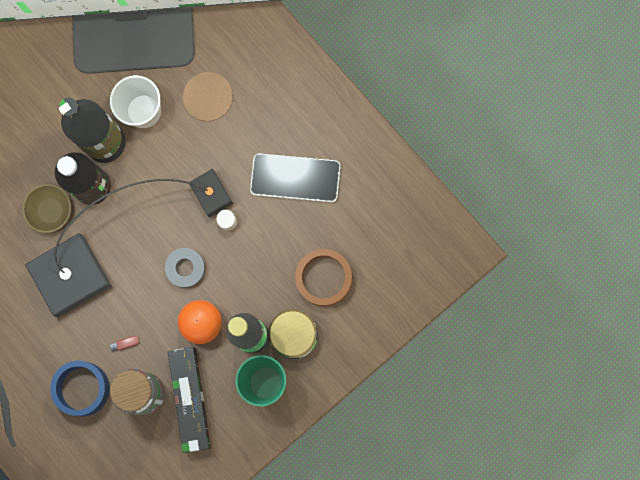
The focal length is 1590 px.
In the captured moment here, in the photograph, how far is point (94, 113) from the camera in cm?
264.9

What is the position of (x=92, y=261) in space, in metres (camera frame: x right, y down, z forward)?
(-0.400, 0.038, 2.789)

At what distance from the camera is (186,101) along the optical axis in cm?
285.8

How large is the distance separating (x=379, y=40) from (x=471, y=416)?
899mm

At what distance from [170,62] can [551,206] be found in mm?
1142

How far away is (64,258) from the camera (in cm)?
279.3

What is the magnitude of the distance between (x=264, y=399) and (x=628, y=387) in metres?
1.136

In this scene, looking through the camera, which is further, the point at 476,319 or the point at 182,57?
the point at 476,319

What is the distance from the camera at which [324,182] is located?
2.819 m

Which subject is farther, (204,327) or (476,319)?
(476,319)

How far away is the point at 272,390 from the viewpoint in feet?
9.123

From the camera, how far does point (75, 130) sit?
8.668 feet

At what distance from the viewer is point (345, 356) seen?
2.785 meters

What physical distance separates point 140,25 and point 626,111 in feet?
4.261

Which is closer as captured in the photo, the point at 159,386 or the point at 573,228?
the point at 159,386

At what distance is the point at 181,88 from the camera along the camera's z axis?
9.404 ft

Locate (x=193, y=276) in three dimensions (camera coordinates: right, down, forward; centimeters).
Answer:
(-22.3, 6.4, 280.1)
